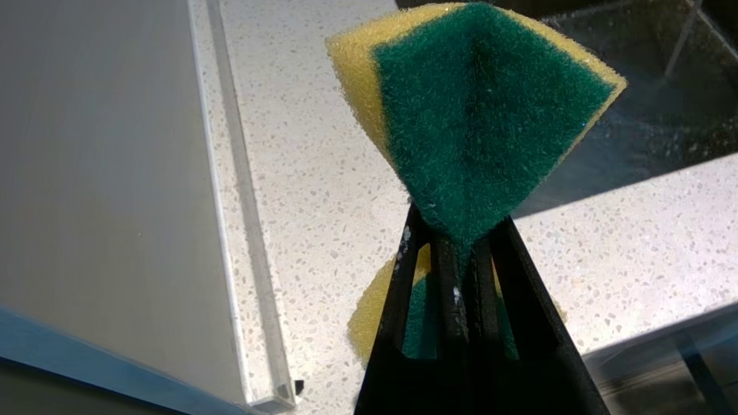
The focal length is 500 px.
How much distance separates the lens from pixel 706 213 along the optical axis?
31.8 cm

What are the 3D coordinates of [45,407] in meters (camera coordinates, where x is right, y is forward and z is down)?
(-0.100, 0.161, 0.062)

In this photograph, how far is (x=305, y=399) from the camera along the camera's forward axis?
0.292 metres

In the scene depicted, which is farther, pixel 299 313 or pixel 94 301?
pixel 299 313

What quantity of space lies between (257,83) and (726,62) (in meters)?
0.597

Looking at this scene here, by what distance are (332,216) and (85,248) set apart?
19.6 cm

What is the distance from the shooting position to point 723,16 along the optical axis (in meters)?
0.633

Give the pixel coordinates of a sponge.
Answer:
(473, 111)

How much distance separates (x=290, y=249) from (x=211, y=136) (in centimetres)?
9.2

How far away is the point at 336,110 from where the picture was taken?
1.309 ft

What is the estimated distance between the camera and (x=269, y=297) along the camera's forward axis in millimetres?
312

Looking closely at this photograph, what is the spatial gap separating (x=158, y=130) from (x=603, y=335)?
27.6cm

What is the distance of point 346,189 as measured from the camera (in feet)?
1.179

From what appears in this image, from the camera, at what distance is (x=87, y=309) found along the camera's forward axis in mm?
155

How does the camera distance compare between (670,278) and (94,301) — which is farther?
(670,278)

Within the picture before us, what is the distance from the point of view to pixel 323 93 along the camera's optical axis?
16.11 inches

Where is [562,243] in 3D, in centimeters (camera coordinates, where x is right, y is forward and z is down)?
(12.7, 32.0, 2.4)

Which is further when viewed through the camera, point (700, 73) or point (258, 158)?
point (700, 73)
